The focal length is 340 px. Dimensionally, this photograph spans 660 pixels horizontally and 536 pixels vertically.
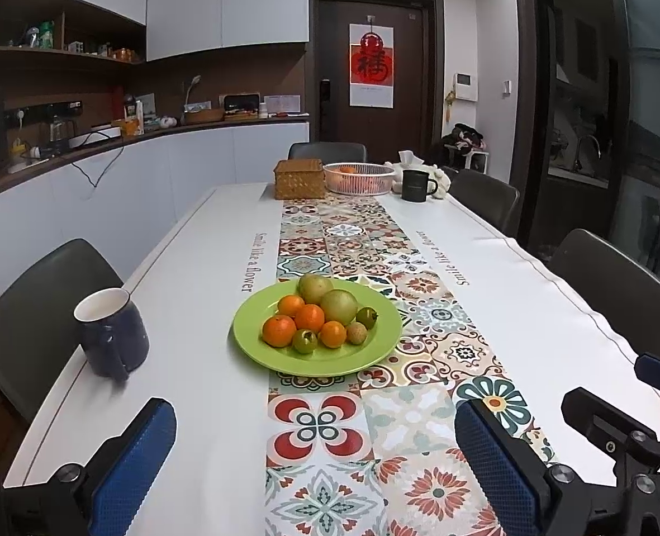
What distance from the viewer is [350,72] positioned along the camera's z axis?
7.447ft

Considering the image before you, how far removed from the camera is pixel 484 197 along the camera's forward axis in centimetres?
101.8

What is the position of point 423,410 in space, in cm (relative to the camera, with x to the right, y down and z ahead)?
(10.1, 14.8, 33.0)

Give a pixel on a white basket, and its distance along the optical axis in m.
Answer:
(357,179), 1.114 m

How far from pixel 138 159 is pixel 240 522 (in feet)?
5.781

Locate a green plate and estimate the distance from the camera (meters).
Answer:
[319, 368], 0.367 meters

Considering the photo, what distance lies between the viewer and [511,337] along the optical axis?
17.53 inches

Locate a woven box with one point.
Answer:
[300, 179]

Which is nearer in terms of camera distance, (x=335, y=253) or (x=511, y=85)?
(x=335, y=253)

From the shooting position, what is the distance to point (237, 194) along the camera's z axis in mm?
1166

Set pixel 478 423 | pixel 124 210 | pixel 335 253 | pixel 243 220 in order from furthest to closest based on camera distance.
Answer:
pixel 124 210 → pixel 243 220 → pixel 335 253 → pixel 478 423

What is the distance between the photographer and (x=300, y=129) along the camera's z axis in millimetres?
2012

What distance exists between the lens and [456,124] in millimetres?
2306

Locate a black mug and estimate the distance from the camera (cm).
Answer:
(417, 186), 107.0 cm

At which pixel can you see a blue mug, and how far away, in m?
(110, 333), 0.323 m

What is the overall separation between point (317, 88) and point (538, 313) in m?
2.213

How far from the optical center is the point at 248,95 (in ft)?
6.791

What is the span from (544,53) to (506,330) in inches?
80.72

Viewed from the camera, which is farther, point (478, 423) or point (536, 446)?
point (536, 446)

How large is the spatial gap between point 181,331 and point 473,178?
1.050 m

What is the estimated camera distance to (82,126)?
148.5 centimetres

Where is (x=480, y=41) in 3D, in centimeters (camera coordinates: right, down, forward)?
(112.1, -171.9, 197.5)
